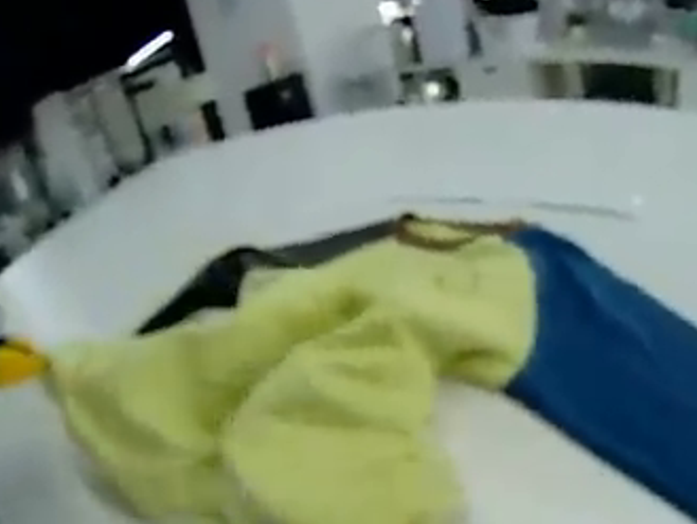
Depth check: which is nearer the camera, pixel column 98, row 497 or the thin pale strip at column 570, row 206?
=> Pixel column 98, row 497
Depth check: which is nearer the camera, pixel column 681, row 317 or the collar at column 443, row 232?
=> Pixel column 681, row 317
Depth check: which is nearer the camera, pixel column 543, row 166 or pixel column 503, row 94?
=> Pixel column 543, row 166
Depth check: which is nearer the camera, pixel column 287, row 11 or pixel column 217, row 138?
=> Pixel column 287, row 11
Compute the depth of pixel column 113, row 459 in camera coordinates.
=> 0.214 m
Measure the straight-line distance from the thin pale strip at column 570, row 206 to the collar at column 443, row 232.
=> 0.145 m
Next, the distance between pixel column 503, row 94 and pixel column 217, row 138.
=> 2.337 m
